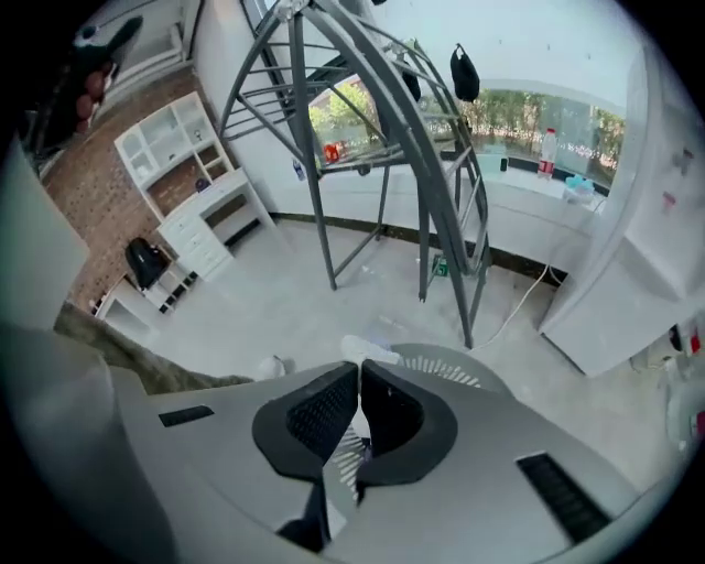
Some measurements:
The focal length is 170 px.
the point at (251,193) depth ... 148.3 cm
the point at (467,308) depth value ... 39.6 cm
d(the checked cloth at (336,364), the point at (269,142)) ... not in the image
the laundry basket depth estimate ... 25.6 cm
